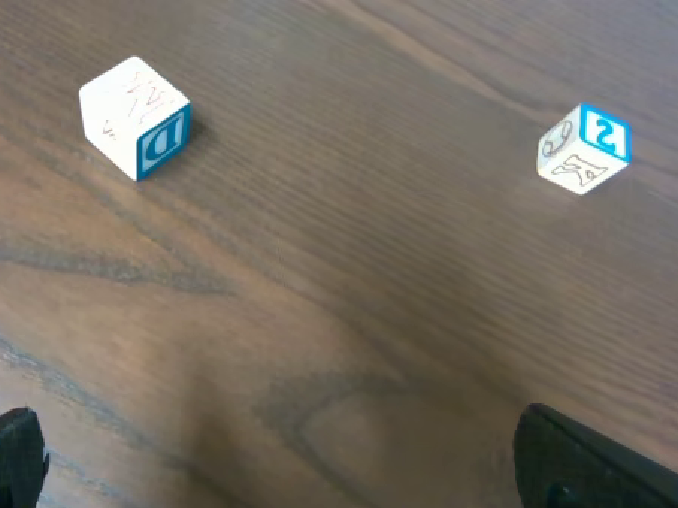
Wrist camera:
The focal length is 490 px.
In this image, the block at <135, 109> sits on the gripper's left.
The approach depth from the fingertips to the block at <135, 109> is about 11 centimeters.
In this camera frame, the fingers aim at the block at <135, 109> once they move up.
